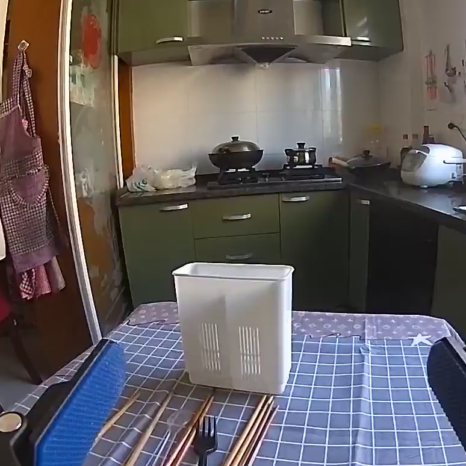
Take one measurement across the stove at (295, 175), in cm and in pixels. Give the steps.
Real span ≈ 73.0 cm
Edge pixels: (216, 177), (339, 175)
Span in pixels = √((339 - 216)² + (177 - 175)²) = 123 px
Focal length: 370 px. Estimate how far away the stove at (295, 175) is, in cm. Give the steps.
Depth = focal length × real span / span in pixels = 370 × 73.0 / 123 = 219.6 cm
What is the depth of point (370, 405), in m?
0.418
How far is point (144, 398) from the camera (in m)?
0.445
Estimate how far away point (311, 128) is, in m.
2.443
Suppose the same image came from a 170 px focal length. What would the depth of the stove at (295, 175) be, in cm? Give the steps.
Depth = focal length × real span / span in pixels = 170 × 73.0 / 123 = 100.9 cm
